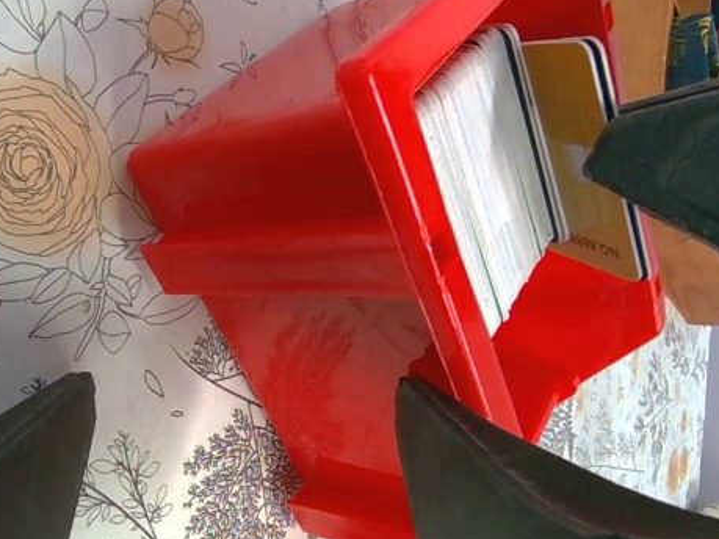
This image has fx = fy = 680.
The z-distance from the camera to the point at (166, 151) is 0.144 m.
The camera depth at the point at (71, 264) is 0.143 m.
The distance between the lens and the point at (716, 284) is 0.542 m.
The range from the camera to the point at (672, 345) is 0.602 m.
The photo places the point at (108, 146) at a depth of 0.151 m.
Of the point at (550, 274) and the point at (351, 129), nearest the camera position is the point at (351, 129).
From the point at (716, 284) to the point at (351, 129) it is 0.504 m.
